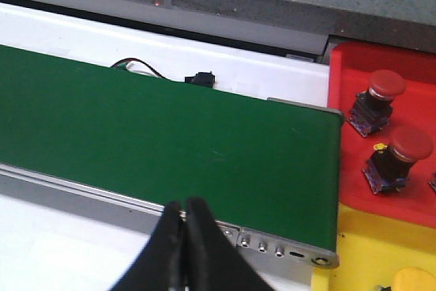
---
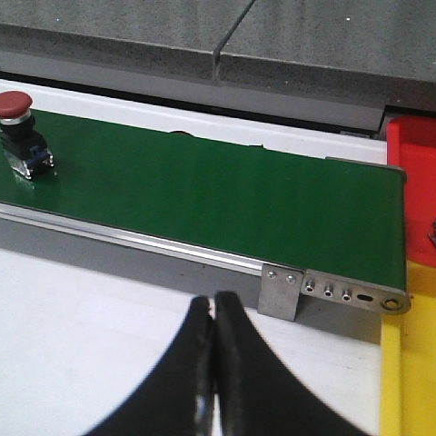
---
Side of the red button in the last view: left.
